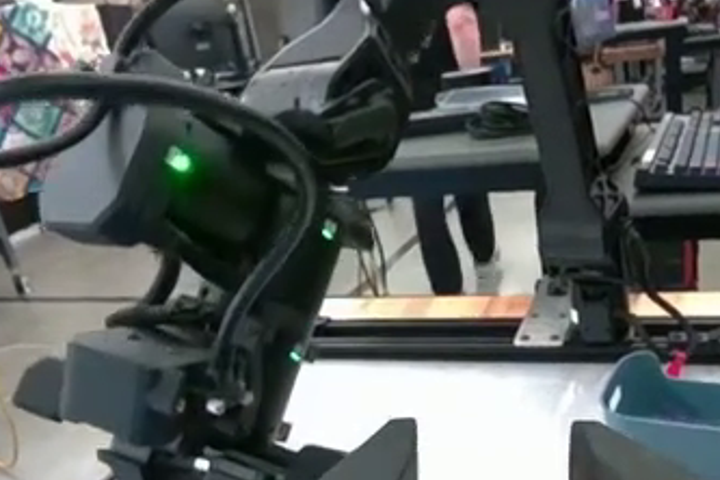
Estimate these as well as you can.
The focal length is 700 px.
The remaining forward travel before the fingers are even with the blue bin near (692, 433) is 312mm.
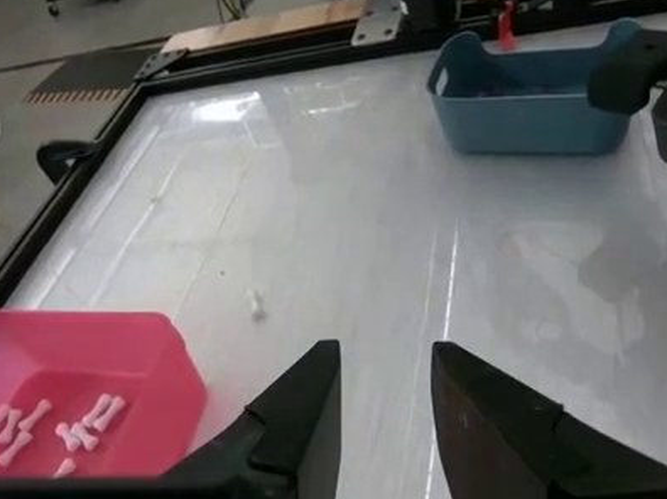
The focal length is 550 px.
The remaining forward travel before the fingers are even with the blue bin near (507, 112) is 315mm.
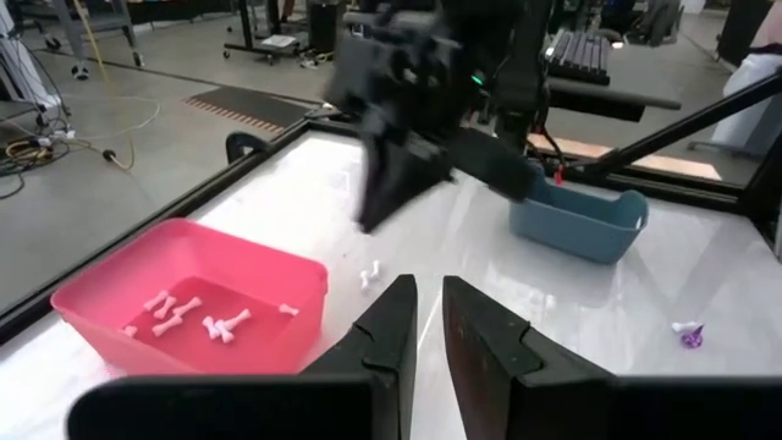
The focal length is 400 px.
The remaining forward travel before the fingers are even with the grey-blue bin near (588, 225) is 315mm.
